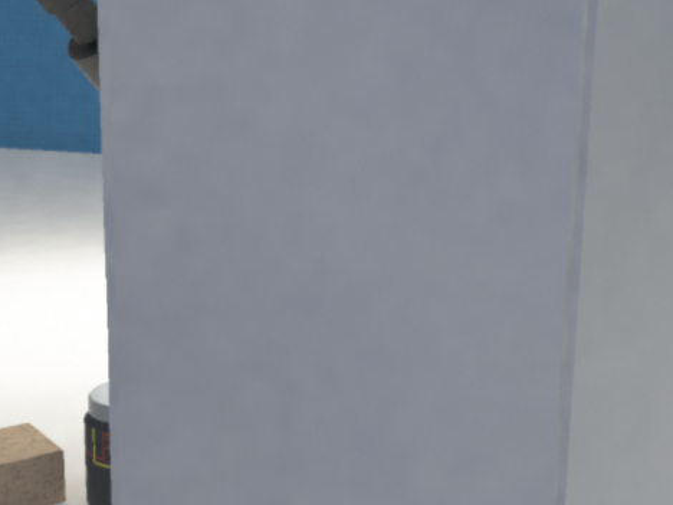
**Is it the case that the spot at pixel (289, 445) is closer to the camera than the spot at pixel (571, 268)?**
No.

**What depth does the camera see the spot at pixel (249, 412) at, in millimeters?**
502 mm.

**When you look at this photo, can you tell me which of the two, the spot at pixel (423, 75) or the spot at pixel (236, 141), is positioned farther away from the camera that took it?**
The spot at pixel (236, 141).

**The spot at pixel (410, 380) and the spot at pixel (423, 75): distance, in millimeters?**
130 mm.

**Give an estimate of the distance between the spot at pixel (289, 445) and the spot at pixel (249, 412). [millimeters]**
28 mm.

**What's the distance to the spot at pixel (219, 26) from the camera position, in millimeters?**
476 mm.

